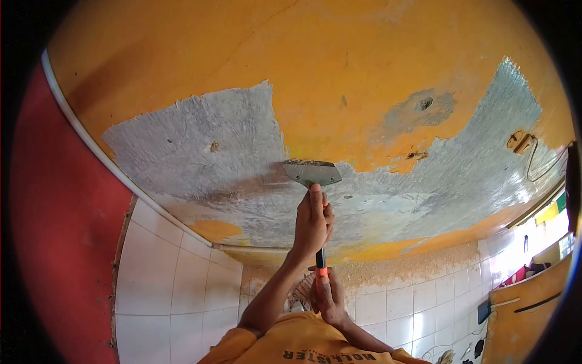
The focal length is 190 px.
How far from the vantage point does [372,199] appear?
458 millimetres

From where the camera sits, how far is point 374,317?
4.013ft

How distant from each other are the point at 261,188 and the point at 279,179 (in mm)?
57

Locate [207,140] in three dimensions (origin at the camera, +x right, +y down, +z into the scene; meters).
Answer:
(-0.148, -0.083, 0.284)

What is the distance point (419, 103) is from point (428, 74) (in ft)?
0.16

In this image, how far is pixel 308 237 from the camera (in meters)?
0.31

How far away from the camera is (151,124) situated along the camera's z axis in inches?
9.26

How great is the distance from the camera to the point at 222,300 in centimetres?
103.0

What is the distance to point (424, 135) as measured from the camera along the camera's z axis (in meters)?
0.25

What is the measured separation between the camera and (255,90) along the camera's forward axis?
208mm

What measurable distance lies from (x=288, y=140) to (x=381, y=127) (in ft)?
0.48

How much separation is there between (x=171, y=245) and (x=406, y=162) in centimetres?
83.6

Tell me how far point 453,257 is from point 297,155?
2.21 metres

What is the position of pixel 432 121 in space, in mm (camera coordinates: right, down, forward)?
(219, -108, 224)

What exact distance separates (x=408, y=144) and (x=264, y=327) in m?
0.47

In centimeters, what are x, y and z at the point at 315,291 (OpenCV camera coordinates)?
(4.4, 21.8, 35.5)

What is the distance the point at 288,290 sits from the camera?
1.090ft

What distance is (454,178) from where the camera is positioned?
14.04 inches
